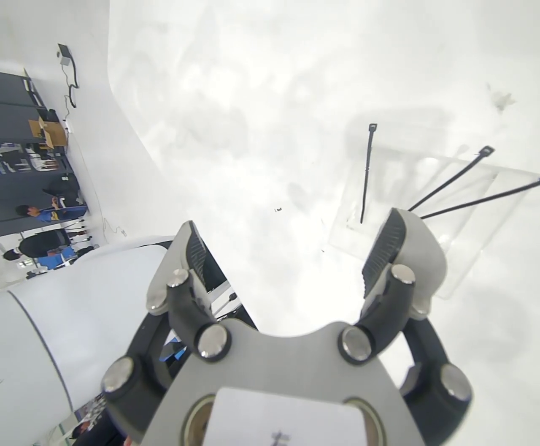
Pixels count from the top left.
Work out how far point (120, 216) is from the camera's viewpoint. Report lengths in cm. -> 301.8
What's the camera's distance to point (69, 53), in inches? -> 88.8
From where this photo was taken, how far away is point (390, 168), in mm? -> 165
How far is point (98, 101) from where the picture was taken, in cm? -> 220.5
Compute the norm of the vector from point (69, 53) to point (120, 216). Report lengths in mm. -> 2149
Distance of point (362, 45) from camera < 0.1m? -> no
